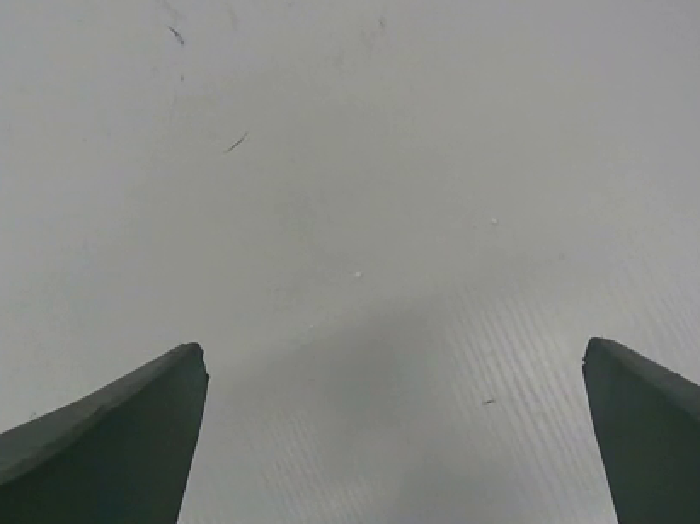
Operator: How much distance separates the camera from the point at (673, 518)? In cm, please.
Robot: 9.9cm
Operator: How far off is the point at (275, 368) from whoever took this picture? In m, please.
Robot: 0.308m
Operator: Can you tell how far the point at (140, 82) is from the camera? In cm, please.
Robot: 34.5cm
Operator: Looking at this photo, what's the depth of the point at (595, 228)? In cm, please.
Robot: 30.6cm
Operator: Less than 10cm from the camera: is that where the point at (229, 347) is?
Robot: no
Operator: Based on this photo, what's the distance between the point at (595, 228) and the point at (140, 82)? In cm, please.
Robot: 23.6cm
